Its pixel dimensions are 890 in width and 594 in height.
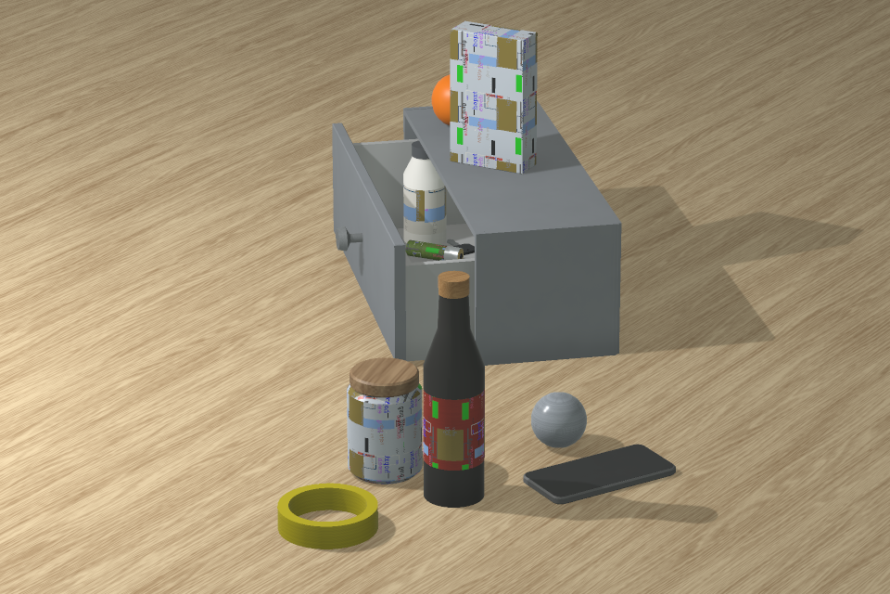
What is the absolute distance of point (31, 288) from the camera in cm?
394.4

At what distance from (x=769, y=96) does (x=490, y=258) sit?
3.187 ft

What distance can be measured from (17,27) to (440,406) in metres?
1.654

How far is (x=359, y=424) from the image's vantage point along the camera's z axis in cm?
343.9

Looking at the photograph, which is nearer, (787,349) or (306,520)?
(306,520)

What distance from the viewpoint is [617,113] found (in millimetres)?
4498

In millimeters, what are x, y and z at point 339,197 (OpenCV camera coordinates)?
(-121, -115, 4019)

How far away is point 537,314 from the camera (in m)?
3.725

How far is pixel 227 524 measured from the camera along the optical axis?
337.5 cm

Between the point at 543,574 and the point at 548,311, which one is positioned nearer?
the point at 543,574

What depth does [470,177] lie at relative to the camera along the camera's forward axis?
151.15 inches

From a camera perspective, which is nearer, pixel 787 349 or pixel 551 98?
pixel 787 349

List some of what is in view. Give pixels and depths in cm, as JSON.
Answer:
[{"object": "ball", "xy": [558, 419], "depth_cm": 350.6}, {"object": "bottle", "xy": [453, 403], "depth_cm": 336.8}]

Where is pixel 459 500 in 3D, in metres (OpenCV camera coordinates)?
(0.014, 0.199, 3.407)

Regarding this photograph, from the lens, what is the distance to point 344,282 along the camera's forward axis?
155.82 inches

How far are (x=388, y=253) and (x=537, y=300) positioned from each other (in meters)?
0.166

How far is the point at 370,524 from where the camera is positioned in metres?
3.341

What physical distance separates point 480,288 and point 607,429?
8.97 inches
